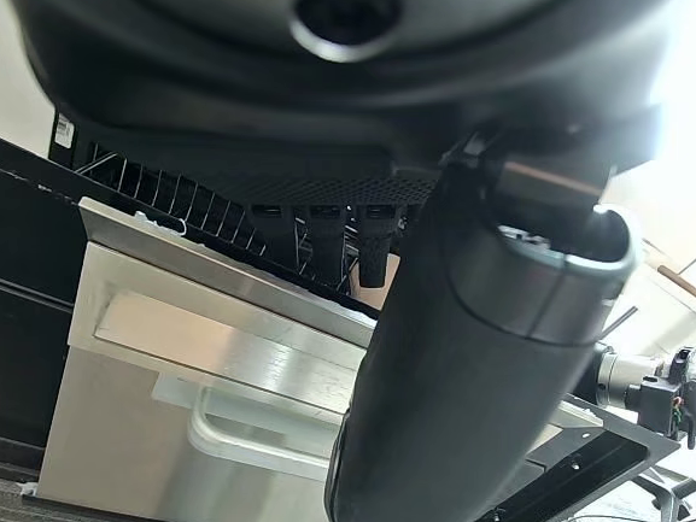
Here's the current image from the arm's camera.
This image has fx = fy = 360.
The estimated depth of the spot at (432, 433) from the camera is 0.07m.
Measured from the camera, the spot at (612, 367) is 0.46m away.
In camera coordinates, the spot at (372, 462) has a depth of 0.08m.
The spot at (145, 450) has a depth from the camera of 0.22m.
In camera coordinates, the spot at (144, 24) has a depth of 0.05m.
In camera coordinates, the spot at (150, 410) has a depth of 0.20m.
The spot at (132, 421) lies at roughly 0.21m from the camera.
